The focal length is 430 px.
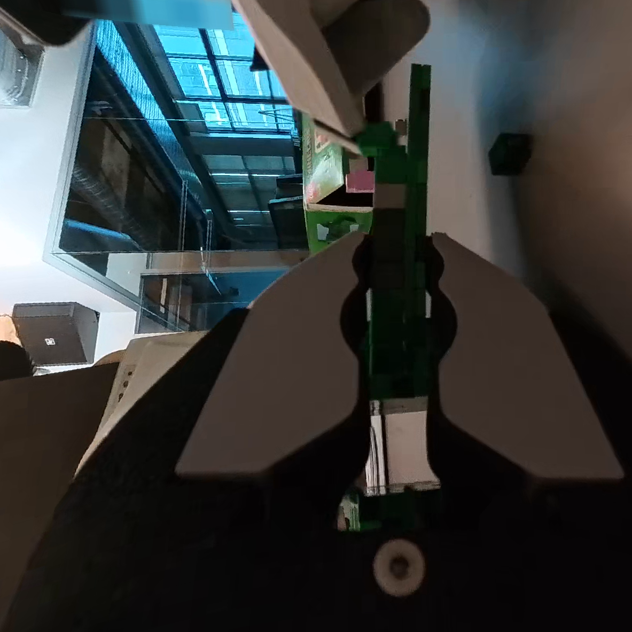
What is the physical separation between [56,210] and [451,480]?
335.9cm

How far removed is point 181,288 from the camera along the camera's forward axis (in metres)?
4.64

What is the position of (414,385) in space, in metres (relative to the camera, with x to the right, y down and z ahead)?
(0.030, 0.020, 0.127)

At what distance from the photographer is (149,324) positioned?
4.38 metres

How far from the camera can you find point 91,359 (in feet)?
13.35

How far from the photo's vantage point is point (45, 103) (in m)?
3.09

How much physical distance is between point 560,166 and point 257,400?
0.281 ft

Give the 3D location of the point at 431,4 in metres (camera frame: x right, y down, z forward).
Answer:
(0.059, -0.159, 0.196)

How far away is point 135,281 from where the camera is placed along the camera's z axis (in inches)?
163.36

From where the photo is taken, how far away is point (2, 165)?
3001 mm

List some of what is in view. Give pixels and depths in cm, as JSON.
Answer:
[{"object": "flat green lego panel", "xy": [400, 310], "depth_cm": 12.6}]

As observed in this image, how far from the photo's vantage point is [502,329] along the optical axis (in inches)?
3.34

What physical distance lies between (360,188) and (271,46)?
0.23 m

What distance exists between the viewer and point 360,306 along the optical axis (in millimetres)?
105

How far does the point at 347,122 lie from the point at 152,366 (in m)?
0.54
